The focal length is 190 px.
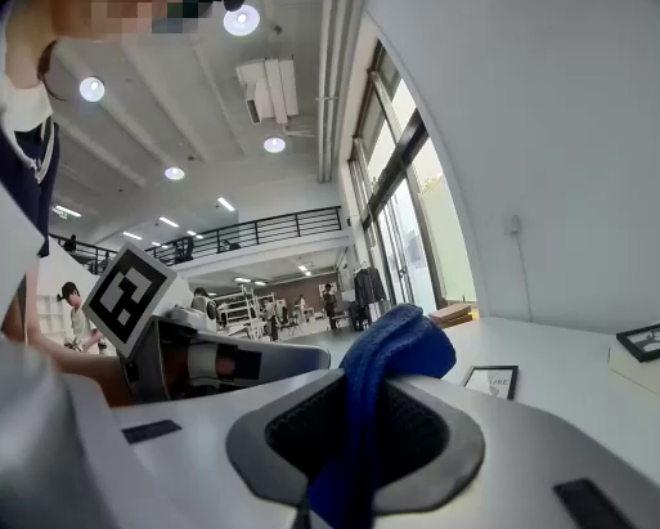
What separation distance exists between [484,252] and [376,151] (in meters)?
3.344

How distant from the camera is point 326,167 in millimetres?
5230

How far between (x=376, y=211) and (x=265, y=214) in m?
3.174

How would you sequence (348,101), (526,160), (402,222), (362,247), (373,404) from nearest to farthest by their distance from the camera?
(373,404) → (526,160) → (402,222) → (348,101) → (362,247)

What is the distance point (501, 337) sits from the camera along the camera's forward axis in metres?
0.604

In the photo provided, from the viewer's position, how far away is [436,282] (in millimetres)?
1983

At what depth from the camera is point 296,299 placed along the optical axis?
17.867 ft

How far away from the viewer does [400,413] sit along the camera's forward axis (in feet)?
0.238

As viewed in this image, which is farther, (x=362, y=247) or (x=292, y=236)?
(x=292, y=236)

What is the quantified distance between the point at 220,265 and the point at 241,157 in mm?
2991

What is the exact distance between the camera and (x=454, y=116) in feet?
3.081

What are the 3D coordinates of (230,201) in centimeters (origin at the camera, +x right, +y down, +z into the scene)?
(-276.6, -173.9, 512.7)

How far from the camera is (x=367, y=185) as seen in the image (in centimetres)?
395.6

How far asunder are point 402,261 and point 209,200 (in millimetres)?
5275

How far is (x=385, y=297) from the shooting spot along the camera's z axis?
3.674m

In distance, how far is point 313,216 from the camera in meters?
5.365

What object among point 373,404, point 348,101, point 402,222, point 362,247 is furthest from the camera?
point 362,247

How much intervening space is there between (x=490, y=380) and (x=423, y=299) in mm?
2174

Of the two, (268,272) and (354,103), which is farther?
(268,272)

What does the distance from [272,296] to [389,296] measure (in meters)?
3.161

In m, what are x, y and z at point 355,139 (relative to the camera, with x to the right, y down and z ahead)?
(0.523, -2.912, 4.092)

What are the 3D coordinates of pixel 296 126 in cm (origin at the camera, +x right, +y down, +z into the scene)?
(-88.1, -328.2, 417.9)
